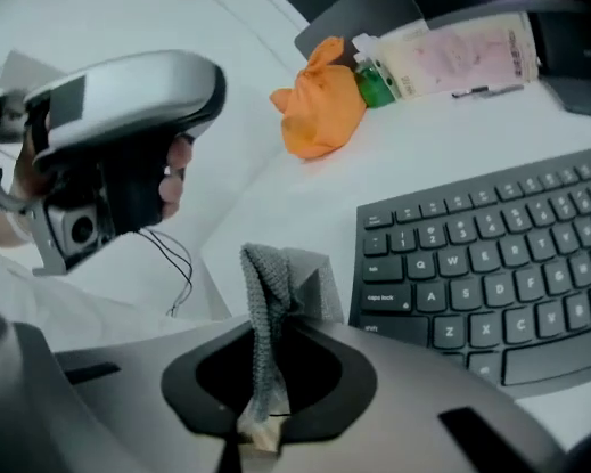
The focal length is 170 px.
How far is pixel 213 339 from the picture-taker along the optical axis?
66 mm

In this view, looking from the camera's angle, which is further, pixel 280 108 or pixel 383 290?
pixel 280 108

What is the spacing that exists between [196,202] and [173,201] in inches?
18.25

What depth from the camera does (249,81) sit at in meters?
0.52

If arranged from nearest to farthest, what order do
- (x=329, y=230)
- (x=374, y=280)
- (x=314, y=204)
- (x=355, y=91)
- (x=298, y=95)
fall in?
(x=374, y=280) < (x=329, y=230) < (x=314, y=204) < (x=298, y=95) < (x=355, y=91)

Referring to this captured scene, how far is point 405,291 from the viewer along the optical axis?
9.6 cm

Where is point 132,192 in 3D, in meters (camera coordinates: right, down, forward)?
(-0.095, -0.026, 0.074)

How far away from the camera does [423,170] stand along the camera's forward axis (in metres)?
0.17

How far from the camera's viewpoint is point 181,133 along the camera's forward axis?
7.0cm

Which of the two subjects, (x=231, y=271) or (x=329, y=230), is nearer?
(x=329, y=230)

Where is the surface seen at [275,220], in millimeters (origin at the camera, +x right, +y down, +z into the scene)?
(-35, -28, 299)

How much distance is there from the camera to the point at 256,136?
571 mm

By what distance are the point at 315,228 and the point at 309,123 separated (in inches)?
7.93

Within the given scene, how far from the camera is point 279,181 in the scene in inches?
15.95

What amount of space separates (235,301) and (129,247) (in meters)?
0.43

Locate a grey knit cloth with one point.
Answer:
(270, 306)

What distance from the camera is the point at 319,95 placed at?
0.27 meters
